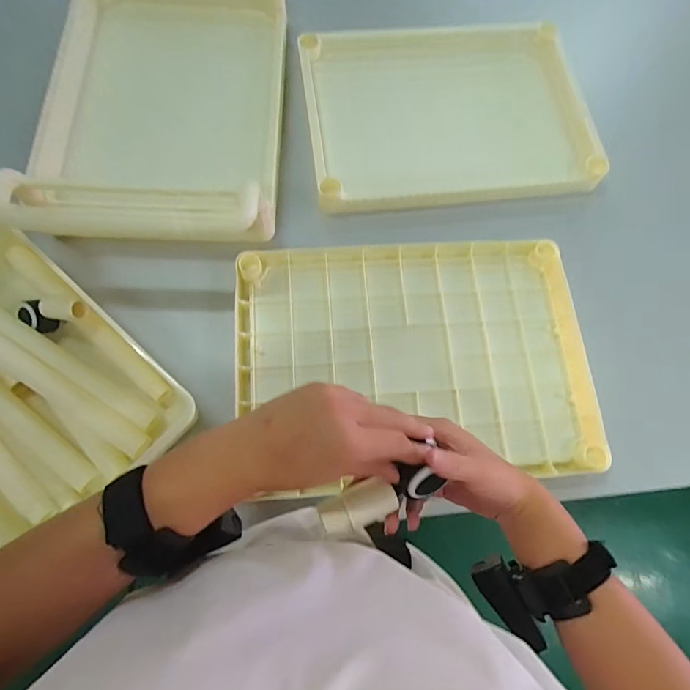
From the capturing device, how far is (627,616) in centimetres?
29.6

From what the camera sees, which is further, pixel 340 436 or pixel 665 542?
pixel 665 542

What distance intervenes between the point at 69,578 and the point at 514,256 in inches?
24.87

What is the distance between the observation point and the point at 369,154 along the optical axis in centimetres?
70.9

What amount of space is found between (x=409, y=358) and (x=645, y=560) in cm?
118.3

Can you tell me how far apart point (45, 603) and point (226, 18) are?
77.9 centimetres

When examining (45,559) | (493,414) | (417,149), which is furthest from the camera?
(417,149)

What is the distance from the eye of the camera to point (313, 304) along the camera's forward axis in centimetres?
61.7

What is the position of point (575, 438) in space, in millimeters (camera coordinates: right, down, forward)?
(304, 123, 571)

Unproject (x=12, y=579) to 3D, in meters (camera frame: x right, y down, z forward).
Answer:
(-0.200, 0.141, 0.261)

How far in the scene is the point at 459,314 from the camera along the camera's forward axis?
616 mm

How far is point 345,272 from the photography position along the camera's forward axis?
0.630 m

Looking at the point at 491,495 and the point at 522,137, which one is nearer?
the point at 491,495

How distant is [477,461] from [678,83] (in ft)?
2.709

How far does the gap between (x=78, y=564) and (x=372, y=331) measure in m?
0.425

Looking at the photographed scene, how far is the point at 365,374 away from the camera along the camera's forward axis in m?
0.587

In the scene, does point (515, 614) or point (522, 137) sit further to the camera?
point (522, 137)

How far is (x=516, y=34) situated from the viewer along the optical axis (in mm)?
786

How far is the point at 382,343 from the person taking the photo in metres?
0.603

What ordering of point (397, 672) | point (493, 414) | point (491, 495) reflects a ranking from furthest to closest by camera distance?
point (493, 414) → point (491, 495) → point (397, 672)

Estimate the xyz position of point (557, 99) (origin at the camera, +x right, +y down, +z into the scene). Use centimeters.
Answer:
(36.3, -41.9, 73.9)

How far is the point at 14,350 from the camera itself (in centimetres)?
56.6

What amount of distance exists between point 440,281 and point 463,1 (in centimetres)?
63.8
